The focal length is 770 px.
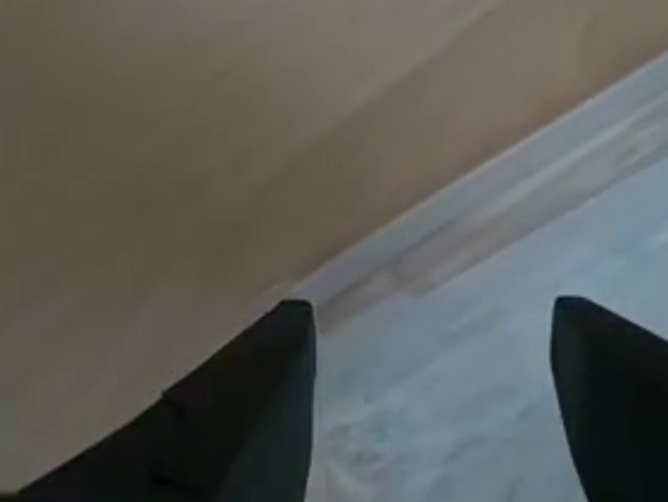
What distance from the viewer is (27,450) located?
0.118 m

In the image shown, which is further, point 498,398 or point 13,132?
point 498,398

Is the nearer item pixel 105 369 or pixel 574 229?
pixel 105 369

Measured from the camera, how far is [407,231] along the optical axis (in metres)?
0.131

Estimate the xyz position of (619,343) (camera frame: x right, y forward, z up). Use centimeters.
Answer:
(3.3, 8.8, -1.1)

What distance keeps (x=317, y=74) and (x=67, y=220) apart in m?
0.042

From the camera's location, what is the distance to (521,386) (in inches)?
5.99

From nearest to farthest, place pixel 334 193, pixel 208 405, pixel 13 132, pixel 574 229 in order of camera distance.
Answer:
pixel 208 405
pixel 13 132
pixel 334 193
pixel 574 229

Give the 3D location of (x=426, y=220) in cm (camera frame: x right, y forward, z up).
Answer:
(1.6, 13.2, 0.5)

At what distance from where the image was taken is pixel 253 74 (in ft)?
0.368

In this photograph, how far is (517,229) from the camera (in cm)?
14.0

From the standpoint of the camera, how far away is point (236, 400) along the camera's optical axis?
75 millimetres

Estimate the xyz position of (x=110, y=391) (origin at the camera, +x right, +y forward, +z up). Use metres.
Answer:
(-0.034, 0.120, -0.021)

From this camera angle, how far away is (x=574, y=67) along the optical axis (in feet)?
0.438

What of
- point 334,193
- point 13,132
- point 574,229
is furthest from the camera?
point 574,229

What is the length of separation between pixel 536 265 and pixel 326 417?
48 mm

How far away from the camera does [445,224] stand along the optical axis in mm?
134

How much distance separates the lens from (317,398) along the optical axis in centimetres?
13.5

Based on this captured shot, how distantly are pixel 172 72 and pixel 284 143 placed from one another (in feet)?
0.066

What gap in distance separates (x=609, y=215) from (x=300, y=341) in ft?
0.263

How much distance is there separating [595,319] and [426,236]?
4.2 cm
